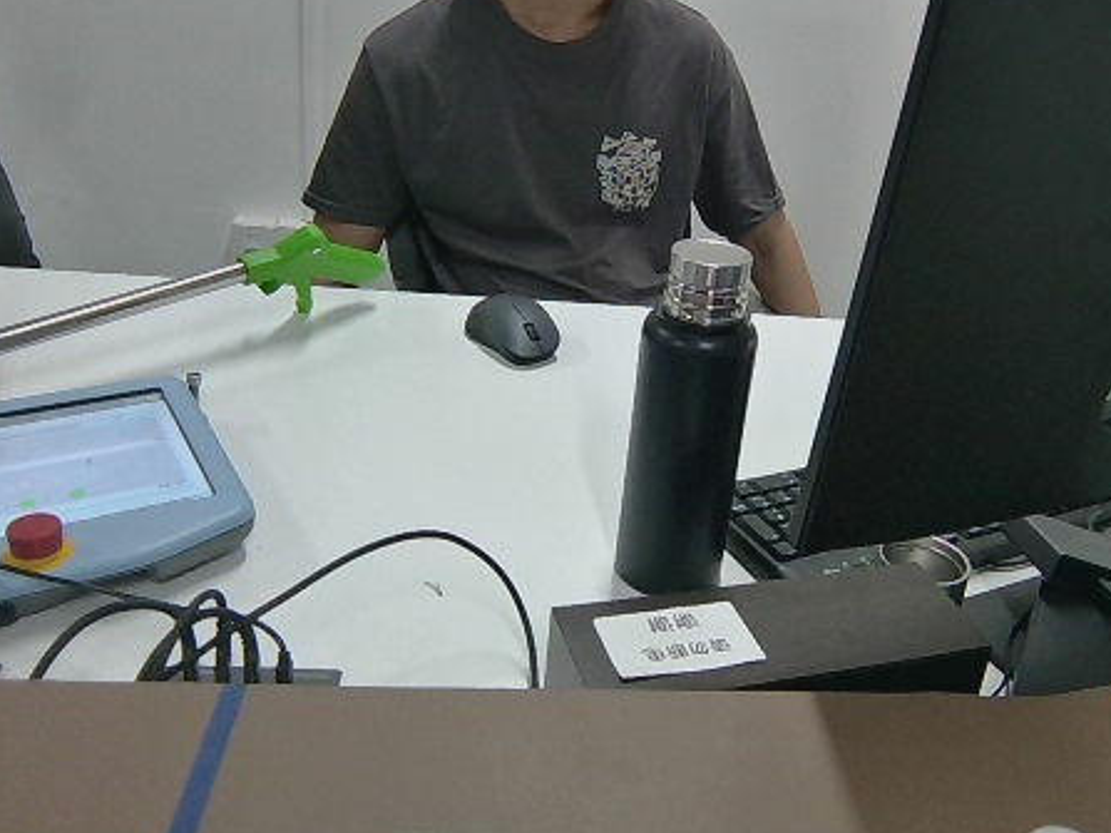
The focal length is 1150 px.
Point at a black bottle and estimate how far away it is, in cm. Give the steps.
Position in the image: (697, 336)
Endpoints: (635, 411), (741, 424)
Apparent size = √((741 − 635)² + (424 − 411)²) = 107 px
Physical size ≈ 6.5 cm
Depth = focal length × physical size / apparent size = 1150 × 6.5 / 107 = 69.9 cm
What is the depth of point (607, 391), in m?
0.990
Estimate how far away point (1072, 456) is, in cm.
61.6
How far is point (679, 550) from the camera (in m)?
0.719
